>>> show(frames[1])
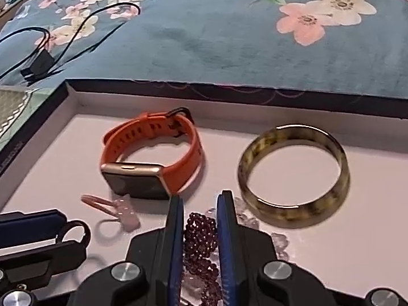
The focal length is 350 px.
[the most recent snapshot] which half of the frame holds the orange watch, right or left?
Left
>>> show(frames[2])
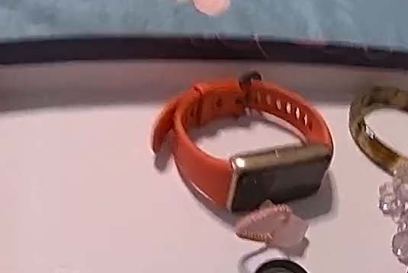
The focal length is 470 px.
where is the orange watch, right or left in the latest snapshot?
Right
